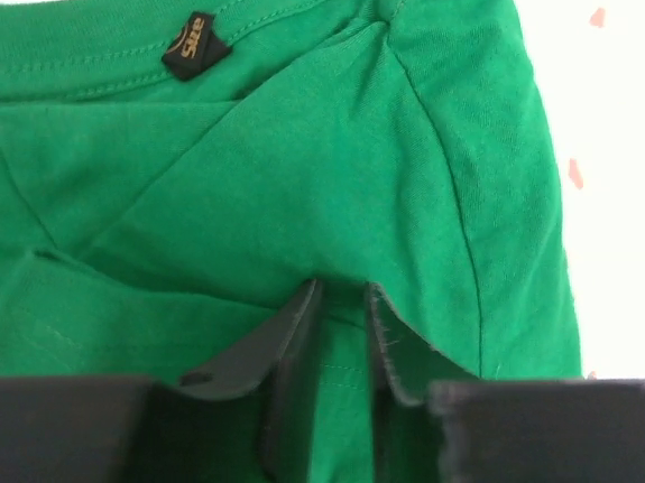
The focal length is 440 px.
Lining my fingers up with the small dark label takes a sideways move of 0.040 meters to the left.
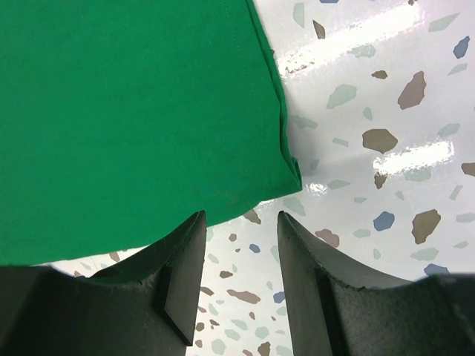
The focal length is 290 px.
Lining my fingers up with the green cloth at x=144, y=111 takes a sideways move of 0.080 meters to the left.
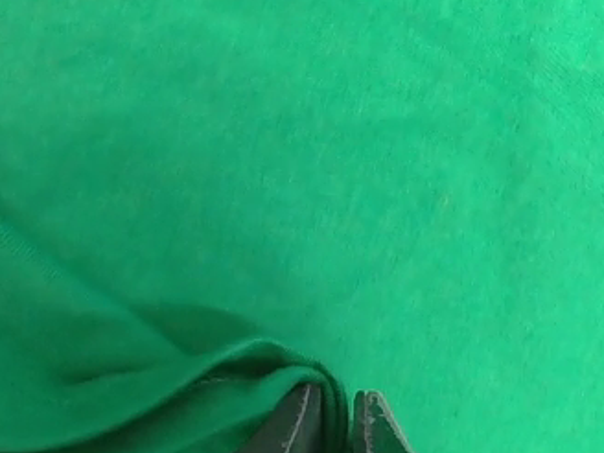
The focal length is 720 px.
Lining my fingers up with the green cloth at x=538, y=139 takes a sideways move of 0.051 meters to the right.
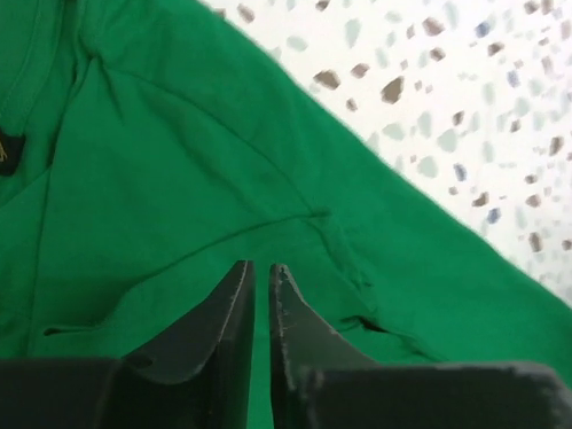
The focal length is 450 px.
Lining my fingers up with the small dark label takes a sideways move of 0.104 meters to the left.
